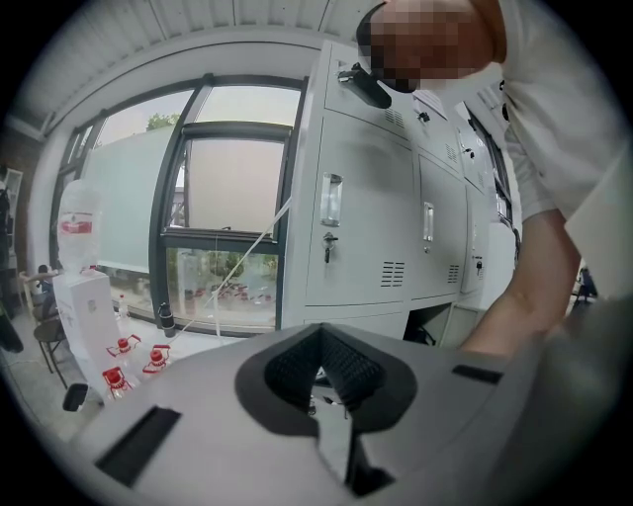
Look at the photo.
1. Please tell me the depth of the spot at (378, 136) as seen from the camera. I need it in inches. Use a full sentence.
The z-distance from the camera to the spot at (378, 136) is 12.1 in.
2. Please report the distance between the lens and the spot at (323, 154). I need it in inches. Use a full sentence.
The distance from the camera to the spot at (323, 154) is 10.9 in.
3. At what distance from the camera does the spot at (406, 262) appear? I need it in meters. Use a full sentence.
The spot at (406, 262) is at a depth of 0.339 m.
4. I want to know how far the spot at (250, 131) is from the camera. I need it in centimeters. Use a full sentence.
The spot at (250, 131) is at a depth of 86.5 cm.
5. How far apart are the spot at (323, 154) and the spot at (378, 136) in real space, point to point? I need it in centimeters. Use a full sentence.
The real-world distance between the spot at (323, 154) and the spot at (378, 136) is approximately 16.7 cm.
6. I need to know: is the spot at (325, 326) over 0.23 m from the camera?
no
